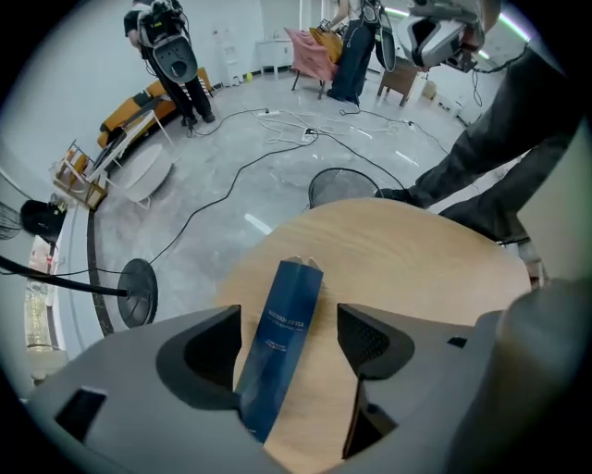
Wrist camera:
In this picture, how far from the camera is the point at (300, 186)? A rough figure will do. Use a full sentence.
The point at (300, 186) lies at roughly 724 mm from the camera.

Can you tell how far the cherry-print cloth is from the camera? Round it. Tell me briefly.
I don't see a cherry-print cloth.

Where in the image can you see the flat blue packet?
(280, 348)

